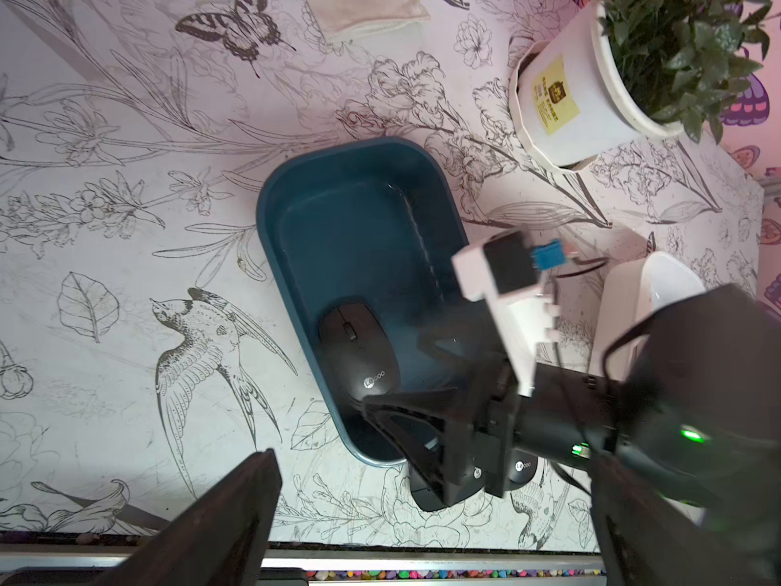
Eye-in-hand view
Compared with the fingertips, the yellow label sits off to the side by 135 millimetres to the right.
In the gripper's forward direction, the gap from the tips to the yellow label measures 351 millimetres.
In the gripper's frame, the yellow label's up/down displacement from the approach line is 91 millimetres up.
